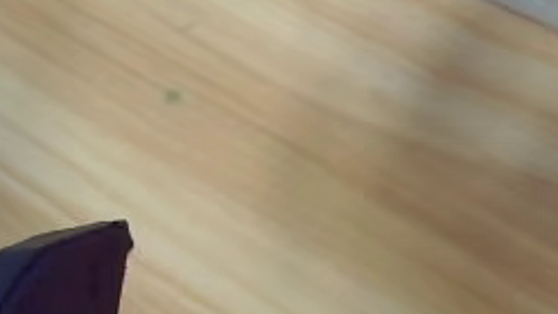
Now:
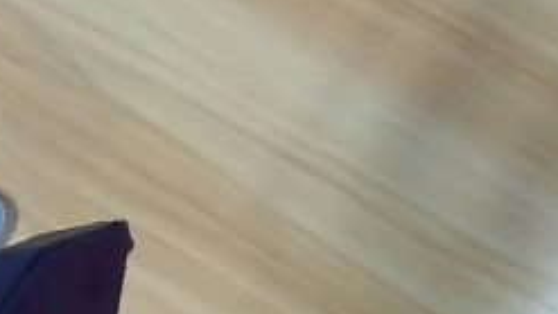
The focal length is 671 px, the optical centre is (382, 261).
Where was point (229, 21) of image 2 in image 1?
out of view
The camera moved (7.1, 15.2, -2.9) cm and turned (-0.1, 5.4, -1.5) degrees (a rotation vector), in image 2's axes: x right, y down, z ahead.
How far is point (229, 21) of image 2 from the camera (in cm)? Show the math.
Same point in image 1: out of view, so can't triangulate
Depth by eye ≈ 31.2 cm
